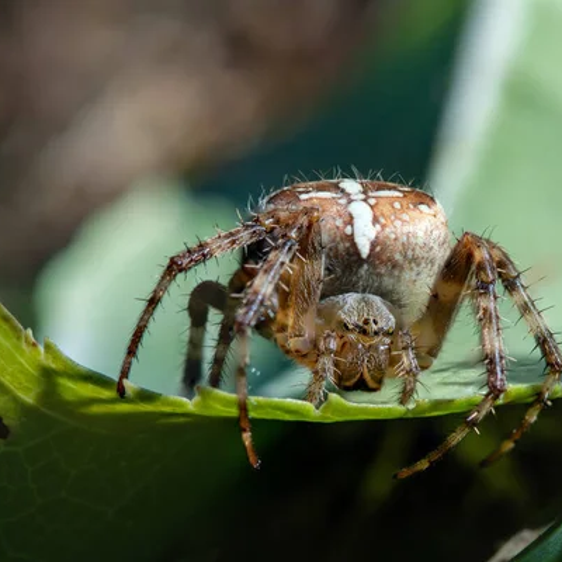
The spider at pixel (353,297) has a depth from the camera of 8.6 centimeters.
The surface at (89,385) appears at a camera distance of 6.8 centimeters.
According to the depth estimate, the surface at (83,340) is 10.8 centimeters from the camera.
